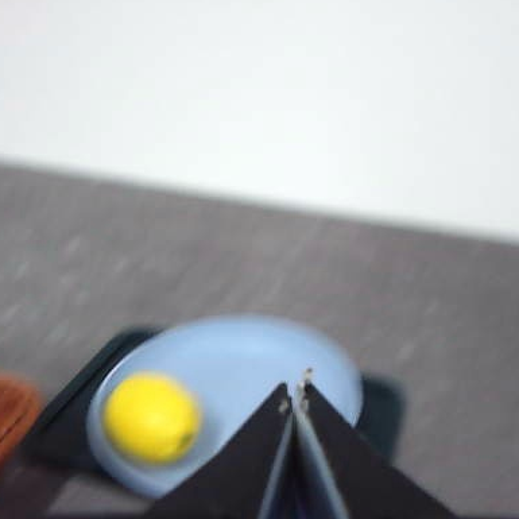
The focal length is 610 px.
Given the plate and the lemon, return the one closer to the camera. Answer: lemon
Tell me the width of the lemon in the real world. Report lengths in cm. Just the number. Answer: 6.8
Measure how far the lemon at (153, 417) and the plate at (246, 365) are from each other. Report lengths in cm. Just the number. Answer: 12.7
